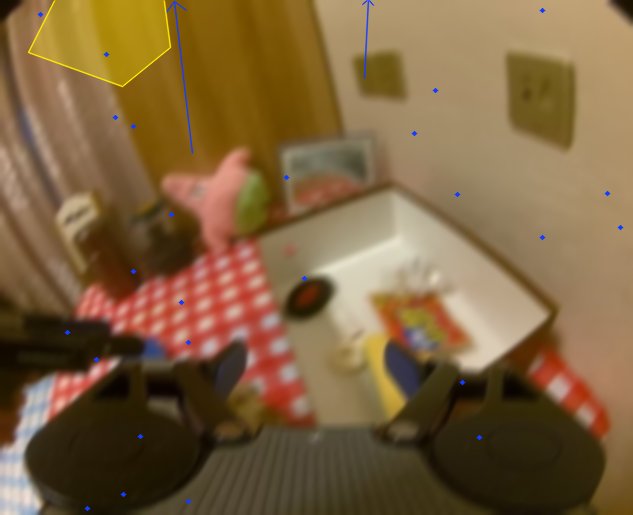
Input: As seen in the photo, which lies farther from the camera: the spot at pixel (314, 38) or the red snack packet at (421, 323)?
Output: spot at pixel (314, 38)
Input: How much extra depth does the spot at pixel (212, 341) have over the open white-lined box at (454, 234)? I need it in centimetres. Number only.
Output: 10.4
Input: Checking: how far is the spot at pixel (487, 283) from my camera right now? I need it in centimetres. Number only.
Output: 31.4
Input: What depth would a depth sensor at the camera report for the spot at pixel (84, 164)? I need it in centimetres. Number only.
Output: 110.6
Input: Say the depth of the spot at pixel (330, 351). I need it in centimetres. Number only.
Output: 38.6
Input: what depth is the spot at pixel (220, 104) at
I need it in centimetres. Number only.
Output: 57.2
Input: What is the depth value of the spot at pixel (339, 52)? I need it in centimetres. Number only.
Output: 52.2
